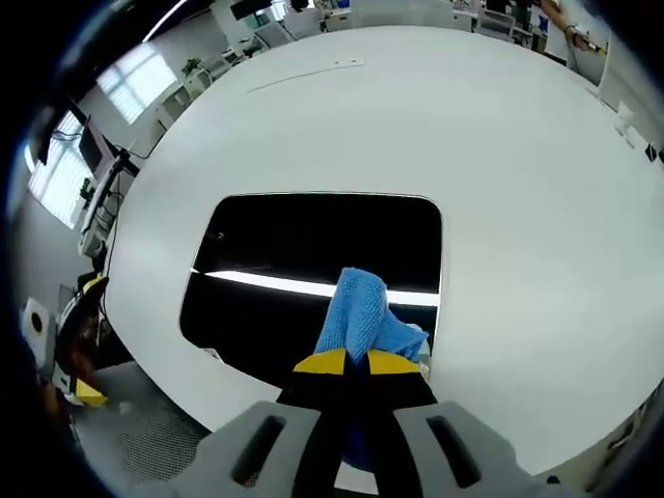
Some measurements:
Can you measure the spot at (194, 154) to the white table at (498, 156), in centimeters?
About 47.9 cm
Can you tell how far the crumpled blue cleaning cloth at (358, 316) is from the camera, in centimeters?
About 10.9 cm
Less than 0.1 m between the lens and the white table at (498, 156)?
No
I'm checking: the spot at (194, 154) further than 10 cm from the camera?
Yes
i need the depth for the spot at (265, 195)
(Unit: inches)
About 8.0 in
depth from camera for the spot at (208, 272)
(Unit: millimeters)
About 184 mm
